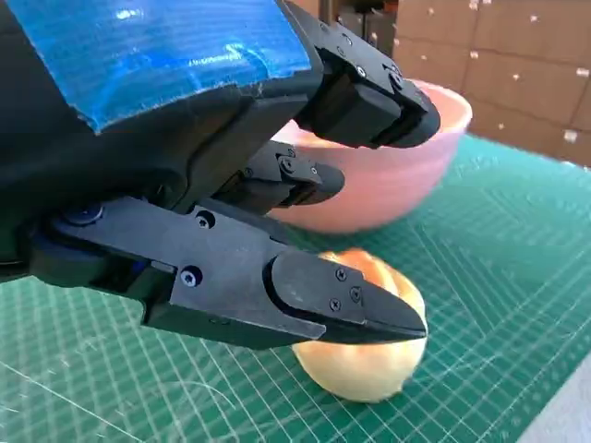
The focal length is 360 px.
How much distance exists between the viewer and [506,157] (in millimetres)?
416

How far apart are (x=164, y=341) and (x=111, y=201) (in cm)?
16.6

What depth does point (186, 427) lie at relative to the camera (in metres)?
0.167

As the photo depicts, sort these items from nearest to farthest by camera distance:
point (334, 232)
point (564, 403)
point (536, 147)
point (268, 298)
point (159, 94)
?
point (159, 94) < point (268, 298) < point (564, 403) < point (334, 232) < point (536, 147)

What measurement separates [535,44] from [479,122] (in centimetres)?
46.9

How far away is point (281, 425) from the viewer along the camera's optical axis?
167 millimetres

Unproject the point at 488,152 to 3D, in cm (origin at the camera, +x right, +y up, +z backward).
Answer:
(23.3, 8.5, -43.1)

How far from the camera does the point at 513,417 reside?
0.167m

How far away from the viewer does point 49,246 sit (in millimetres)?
60

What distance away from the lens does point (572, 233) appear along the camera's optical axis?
0.290 m

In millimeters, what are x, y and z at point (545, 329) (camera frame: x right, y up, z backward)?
(146, -62, -209)

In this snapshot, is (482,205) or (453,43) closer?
(482,205)

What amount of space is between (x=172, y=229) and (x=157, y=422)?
141 millimetres

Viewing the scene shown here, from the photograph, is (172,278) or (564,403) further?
(564,403)

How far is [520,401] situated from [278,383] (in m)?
0.118

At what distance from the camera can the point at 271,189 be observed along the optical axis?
0.150m

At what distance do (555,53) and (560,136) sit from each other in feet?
1.253

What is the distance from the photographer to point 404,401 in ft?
0.575

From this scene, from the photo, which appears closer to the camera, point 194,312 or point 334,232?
point 194,312

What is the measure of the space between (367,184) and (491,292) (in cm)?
10.9

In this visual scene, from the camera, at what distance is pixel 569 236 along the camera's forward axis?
0.285 meters

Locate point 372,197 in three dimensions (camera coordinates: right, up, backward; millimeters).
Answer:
(52, 17, -240)

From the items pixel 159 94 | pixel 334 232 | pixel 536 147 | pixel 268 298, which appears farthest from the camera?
pixel 536 147
